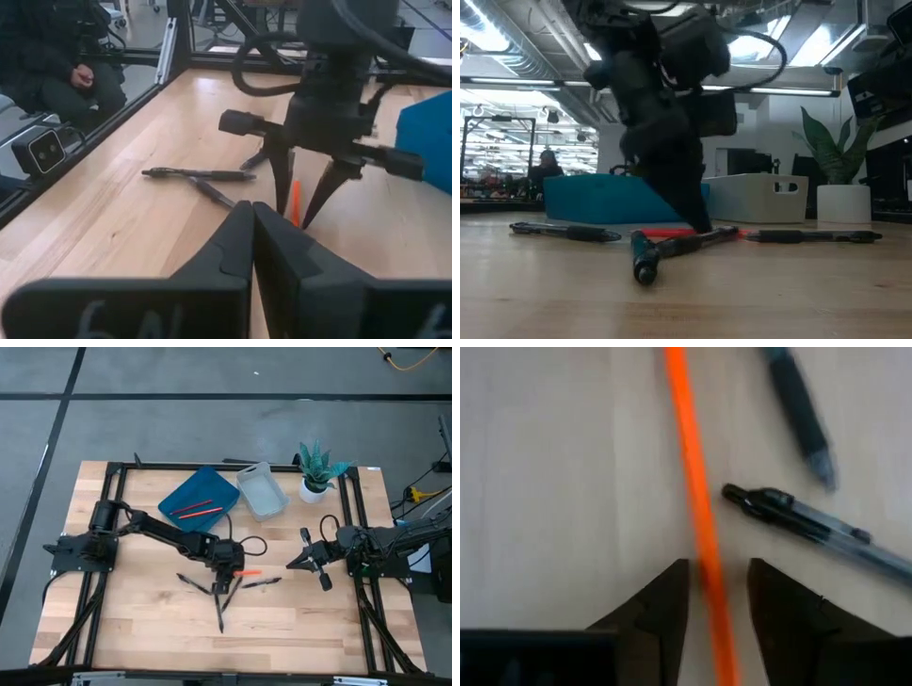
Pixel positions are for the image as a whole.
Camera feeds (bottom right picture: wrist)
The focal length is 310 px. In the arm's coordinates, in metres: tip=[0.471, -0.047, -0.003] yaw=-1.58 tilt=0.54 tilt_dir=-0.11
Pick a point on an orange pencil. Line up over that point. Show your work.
Orange pencil: pixel (698, 516)
Going straight down, the gripper lands at: (719, 572)
Error right in the image ≈ -0.007 m
Error up in the image ≈ 0.020 m
Image right, in the arm's axes = (cos(yaw), sin(yaw)) = (cos(-1.58), sin(-1.58)) = (-0.009, -1.000)
Image up, in the arm's axes = (-sin(yaw), cos(yaw)) = (1.000, -0.009)
Move = error right × image right + error up × image up = -0.007 × (-0.009, -1.000) + 0.020 × (1.000, -0.009) = (0.020, 0.007) m
Target = tip + move = (0.471, -0.047) + (0.020, 0.007) = (0.491, -0.040) m
Length of the move = √(0.020² + 0.007²) = 0.021 m
Lined up already (within 0.02 m)? 0.021 ≥ 0.02, so no
